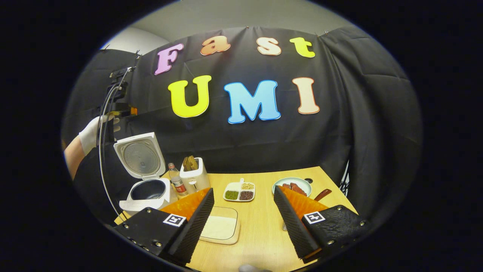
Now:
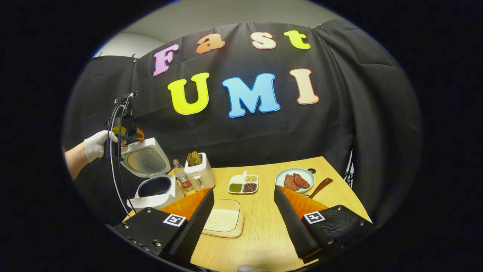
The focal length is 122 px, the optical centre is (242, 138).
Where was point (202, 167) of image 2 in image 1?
[198, 172]
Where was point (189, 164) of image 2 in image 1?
[185, 169]
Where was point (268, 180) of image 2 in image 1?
[265, 188]
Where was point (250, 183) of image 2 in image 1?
[246, 190]
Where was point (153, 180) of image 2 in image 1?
[146, 182]
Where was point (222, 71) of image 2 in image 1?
[225, 75]
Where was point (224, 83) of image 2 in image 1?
[226, 87]
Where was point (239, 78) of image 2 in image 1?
[241, 84]
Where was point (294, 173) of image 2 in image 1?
[292, 182]
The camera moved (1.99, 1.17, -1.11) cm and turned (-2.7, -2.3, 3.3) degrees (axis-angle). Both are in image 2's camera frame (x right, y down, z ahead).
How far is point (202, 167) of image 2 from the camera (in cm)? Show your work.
Match in image 1: (198, 172)
Lens distortion: too large to triangulate
Depth ≈ 54.2 cm
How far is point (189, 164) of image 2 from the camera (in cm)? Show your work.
Match in image 1: (185, 169)
Lens distortion: too large to triangulate
Depth ≈ 57.3 cm
